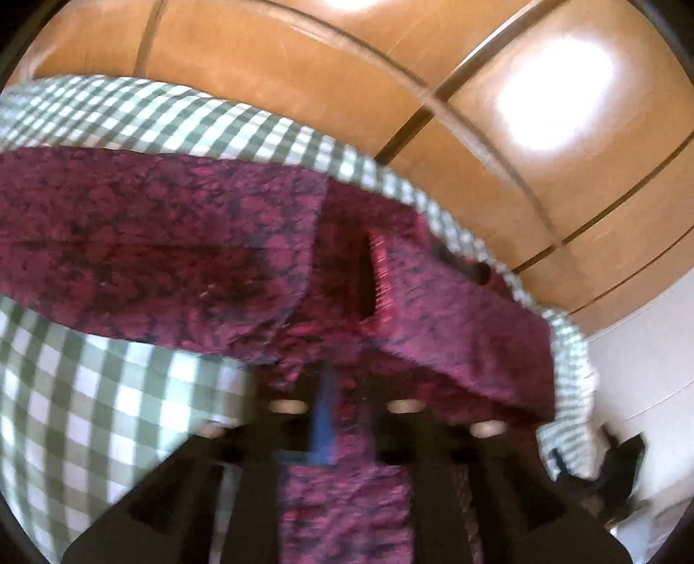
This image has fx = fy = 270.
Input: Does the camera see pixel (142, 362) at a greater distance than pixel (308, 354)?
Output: No
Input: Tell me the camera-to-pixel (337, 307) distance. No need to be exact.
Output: 184 millimeters
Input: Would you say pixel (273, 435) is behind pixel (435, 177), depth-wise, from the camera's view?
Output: No
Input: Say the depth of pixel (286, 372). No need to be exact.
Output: 149 millimeters
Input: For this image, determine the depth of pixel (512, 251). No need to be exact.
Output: 526 millimeters
